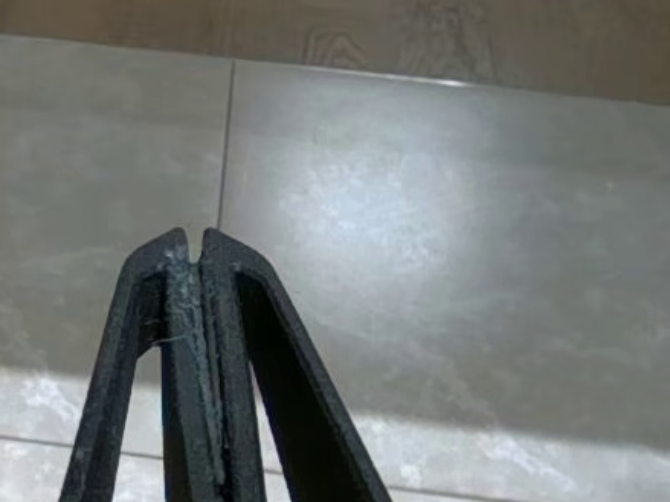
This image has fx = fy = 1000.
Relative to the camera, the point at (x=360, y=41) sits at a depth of 1.413 meters.
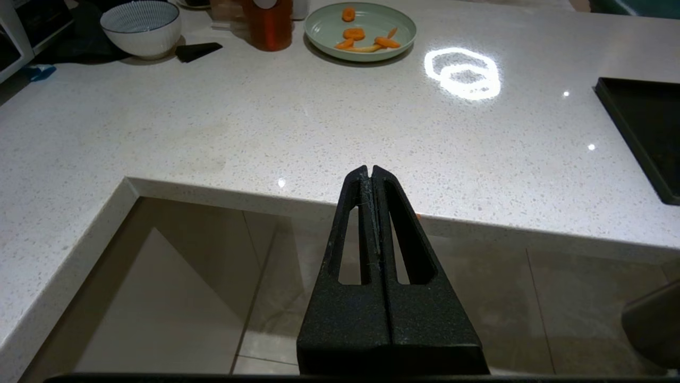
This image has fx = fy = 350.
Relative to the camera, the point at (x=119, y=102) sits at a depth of 0.497 meters.
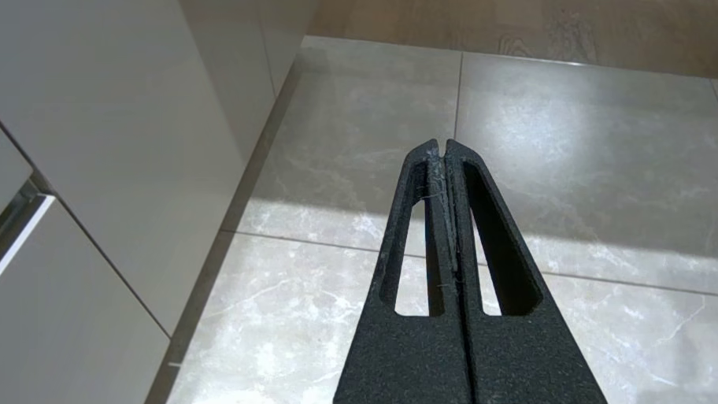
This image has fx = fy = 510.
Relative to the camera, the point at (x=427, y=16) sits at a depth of 1.392 meters.
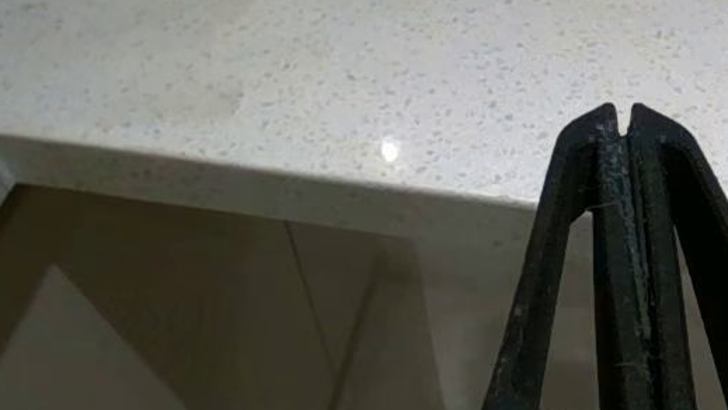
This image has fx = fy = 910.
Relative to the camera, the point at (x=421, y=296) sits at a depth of 1.372 meters.
